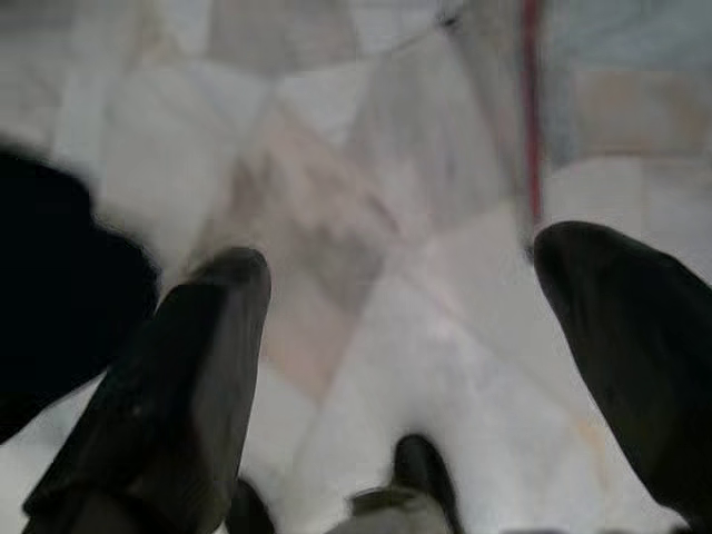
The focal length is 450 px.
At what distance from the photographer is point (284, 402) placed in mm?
638

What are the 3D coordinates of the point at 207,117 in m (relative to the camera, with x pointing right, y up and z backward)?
(-0.253, 0.251, -0.771)

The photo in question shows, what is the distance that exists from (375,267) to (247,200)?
0.773 ft

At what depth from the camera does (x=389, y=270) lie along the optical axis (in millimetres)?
634

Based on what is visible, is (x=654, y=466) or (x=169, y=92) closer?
(x=654, y=466)

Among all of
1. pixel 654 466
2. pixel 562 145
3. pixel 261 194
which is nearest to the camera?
pixel 654 466

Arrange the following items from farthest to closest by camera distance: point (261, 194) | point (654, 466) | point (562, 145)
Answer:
point (261, 194) → point (562, 145) → point (654, 466)

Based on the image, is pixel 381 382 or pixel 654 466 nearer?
pixel 654 466

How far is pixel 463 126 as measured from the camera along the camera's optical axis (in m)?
0.64

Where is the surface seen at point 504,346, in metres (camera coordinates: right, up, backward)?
(0.193, -0.106, -0.586)

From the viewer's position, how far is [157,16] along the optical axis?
810 millimetres

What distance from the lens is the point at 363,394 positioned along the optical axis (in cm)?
61.5

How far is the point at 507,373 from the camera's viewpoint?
58.1 centimetres

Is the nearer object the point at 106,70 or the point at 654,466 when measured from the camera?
the point at 654,466

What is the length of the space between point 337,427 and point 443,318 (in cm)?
20.6

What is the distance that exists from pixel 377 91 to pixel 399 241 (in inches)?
9.25

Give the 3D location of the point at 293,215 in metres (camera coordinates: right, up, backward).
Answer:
(-0.094, 0.073, -0.681)

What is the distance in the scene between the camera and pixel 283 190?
27.33 inches

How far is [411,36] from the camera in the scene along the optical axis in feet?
2.24

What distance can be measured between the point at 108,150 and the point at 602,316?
2.945 feet

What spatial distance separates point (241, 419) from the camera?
0.251 feet

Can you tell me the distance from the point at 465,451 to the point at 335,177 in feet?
1.37

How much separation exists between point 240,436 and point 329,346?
566mm
